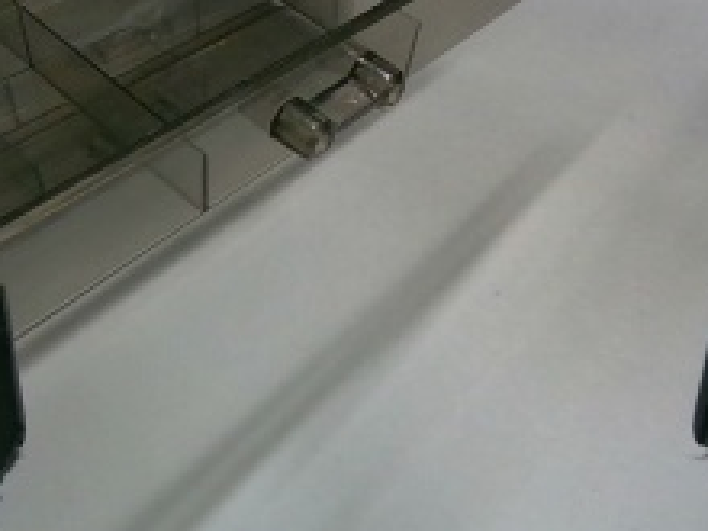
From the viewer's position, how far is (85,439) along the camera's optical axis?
18.2 centimetres

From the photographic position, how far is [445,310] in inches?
8.87

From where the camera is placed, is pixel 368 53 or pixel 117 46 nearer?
pixel 368 53

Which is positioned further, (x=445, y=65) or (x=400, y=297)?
(x=445, y=65)

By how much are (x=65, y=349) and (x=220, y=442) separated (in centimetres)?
5.5

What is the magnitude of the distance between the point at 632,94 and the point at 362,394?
202 millimetres

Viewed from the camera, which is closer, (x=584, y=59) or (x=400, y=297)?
(x=400, y=297)

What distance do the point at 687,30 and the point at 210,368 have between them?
0.300m

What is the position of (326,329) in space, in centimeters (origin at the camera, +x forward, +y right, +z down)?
(21.5, -0.9, 2.0)

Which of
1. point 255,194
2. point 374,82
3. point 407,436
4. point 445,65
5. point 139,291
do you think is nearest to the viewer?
point 374,82

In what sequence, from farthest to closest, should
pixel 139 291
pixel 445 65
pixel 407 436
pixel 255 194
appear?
pixel 445 65 > pixel 255 194 > pixel 139 291 > pixel 407 436

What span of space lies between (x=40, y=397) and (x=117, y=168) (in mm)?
98

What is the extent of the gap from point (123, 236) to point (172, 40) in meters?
0.129

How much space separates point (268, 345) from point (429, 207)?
84 millimetres

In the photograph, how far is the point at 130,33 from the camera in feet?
0.765

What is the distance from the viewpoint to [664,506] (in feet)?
0.625

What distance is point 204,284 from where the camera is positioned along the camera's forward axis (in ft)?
0.725

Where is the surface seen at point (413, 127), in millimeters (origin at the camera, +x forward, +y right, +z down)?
(285, 23, -56)

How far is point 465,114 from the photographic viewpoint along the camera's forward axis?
29.4 cm

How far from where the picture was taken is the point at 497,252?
0.245 m

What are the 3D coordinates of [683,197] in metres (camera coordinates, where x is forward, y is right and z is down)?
(0.274, 0.125, -0.026)

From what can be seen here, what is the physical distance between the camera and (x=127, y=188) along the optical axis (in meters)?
0.126

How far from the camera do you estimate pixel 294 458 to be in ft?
0.612
